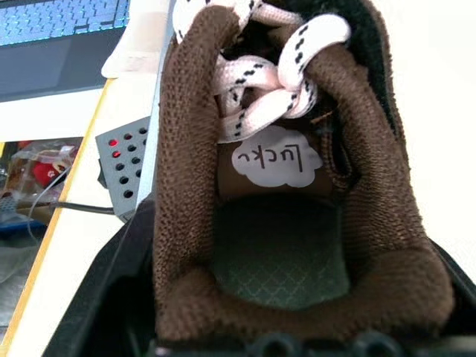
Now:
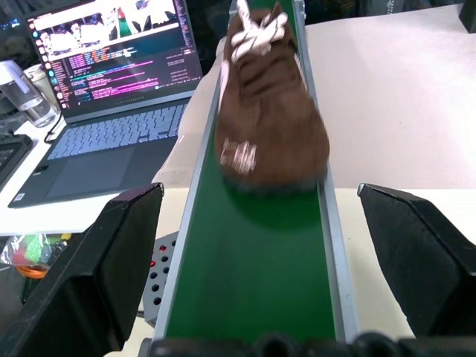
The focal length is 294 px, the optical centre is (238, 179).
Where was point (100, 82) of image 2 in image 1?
out of view
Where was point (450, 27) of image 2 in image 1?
out of view
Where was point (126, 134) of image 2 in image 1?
[58, 23]
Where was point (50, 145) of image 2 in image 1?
out of view
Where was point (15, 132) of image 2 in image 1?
out of view
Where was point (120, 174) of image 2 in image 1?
[57, 71]
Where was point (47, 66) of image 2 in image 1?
out of view
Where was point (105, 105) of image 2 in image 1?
out of view
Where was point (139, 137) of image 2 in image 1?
[76, 28]
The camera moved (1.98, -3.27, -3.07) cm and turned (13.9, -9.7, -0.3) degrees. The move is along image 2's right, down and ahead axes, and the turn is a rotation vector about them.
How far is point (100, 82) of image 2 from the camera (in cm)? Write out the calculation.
Match in image 1: out of view, so can't triangulate
Estimated depth ≈ 55.4 cm
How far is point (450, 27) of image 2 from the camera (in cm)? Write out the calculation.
Match in image 1: out of view, so can't triangulate
Estimated depth ≈ 38.8 cm
